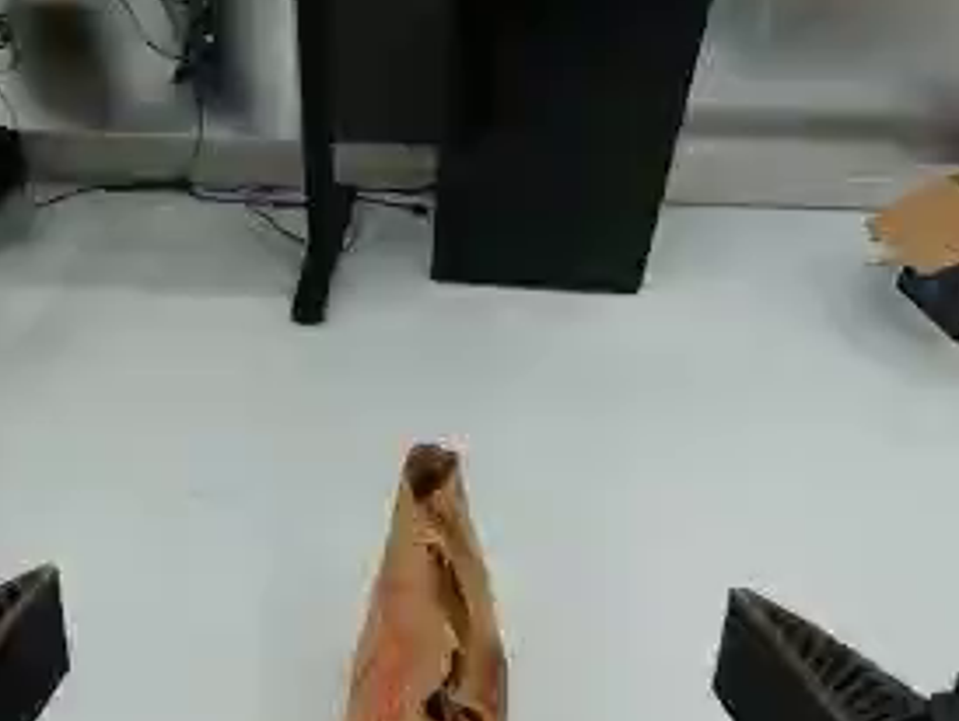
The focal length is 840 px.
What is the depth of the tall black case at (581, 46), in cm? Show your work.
Actual span: about 42.1 cm
Opposite edges: (457, 39), (698, 54)
Span in pixels = sqrt((698 - 457)^2 + (54 - 39)^2) = 241 px
Depth = focal length * actual span / span in pixels = 840 * 42.1 / 241 = 146.7 cm
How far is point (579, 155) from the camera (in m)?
1.603
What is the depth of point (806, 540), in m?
1.282
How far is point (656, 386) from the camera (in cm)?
155.4
